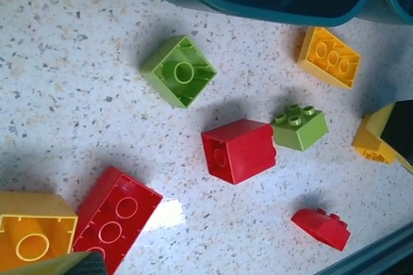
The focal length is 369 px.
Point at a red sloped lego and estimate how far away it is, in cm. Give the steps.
Position in the image: (321, 228)
Edges: (296, 212), (348, 238)
Size in the image = √((348 - 296)² + (238 - 212)²) = 58 px
Real size ≈ 5.4 cm
Depth = focal length · real size / size in the image = 369 · 5.4 / 58 = 34.4 cm
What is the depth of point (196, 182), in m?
0.262
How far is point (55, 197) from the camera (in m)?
0.194
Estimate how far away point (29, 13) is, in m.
0.183
